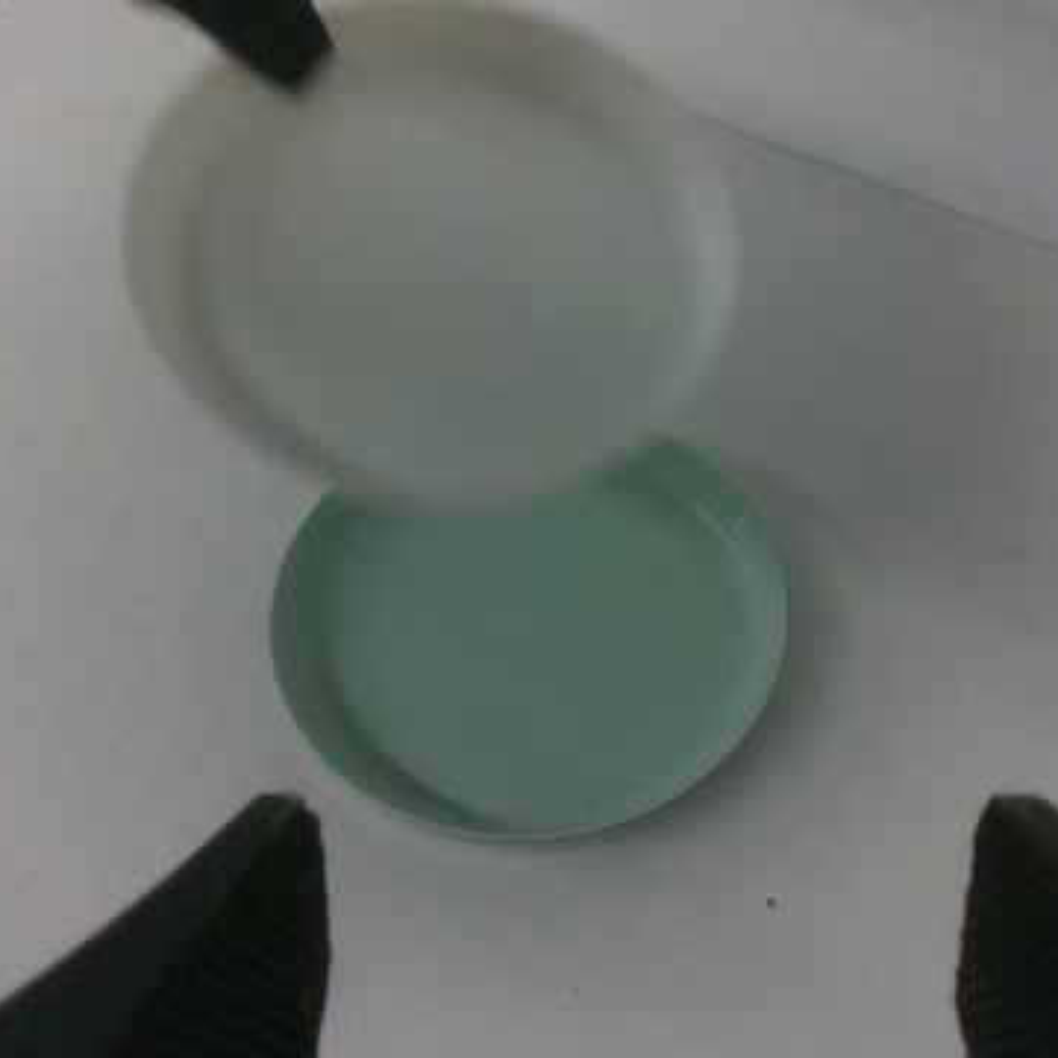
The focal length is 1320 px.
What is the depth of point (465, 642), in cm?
48.4
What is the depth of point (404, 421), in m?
0.408
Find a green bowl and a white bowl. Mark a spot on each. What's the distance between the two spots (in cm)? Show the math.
Green bowl: pixel (533, 662), depth ≈ 47.7 cm
White bowl: pixel (433, 280), depth ≈ 42.2 cm
Gap in the image plane ≈ 13.0 cm
Depth gap = 47.7 - 42.2 = 5.5 cm
Distance = √(gap in the image plane² + depth gap²) = √(13.0² + 5.5²) = 14.1 cm
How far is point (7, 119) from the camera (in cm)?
70.8
